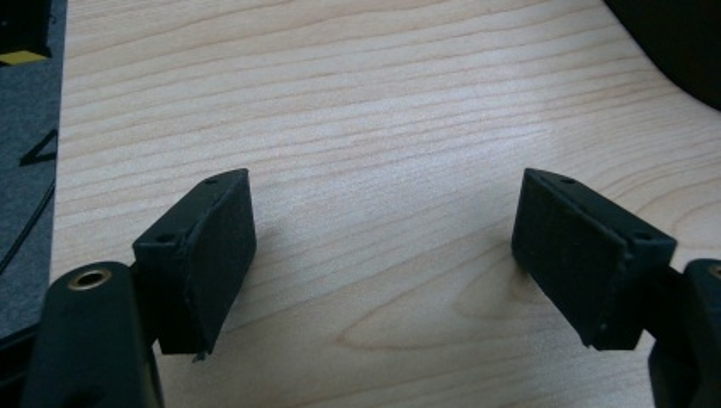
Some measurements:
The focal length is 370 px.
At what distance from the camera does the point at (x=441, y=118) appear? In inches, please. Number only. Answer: 4.8
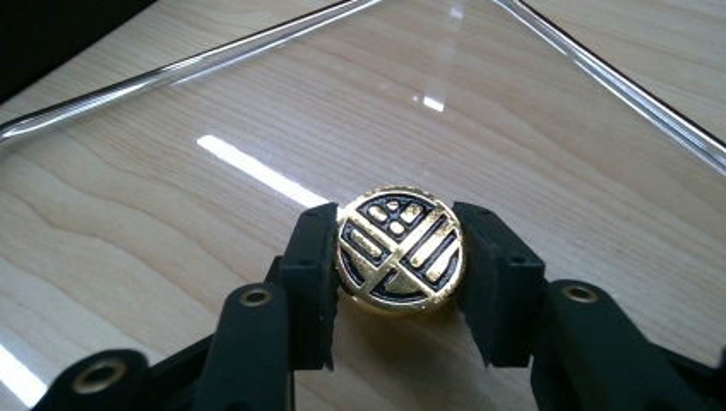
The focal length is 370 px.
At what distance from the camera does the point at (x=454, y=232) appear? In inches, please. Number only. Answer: 3.3
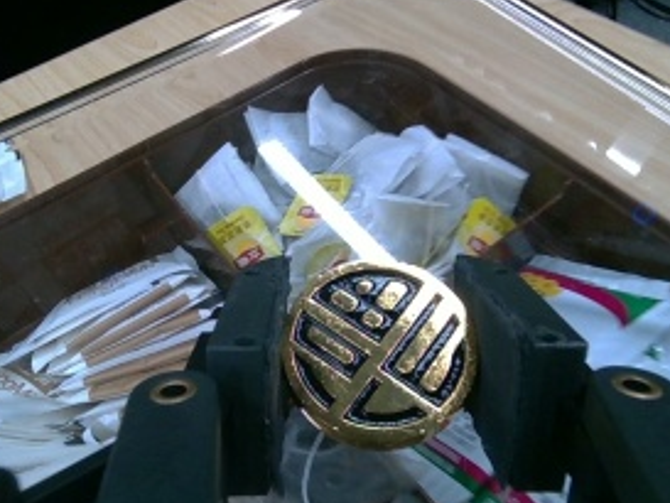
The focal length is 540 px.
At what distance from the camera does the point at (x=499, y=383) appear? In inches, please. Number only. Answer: 3.1
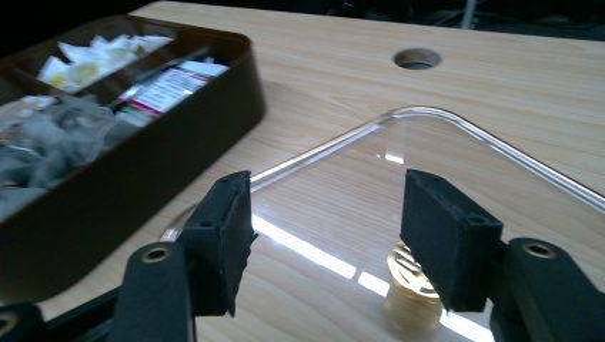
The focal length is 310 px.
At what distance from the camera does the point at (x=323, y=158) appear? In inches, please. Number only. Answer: 9.6
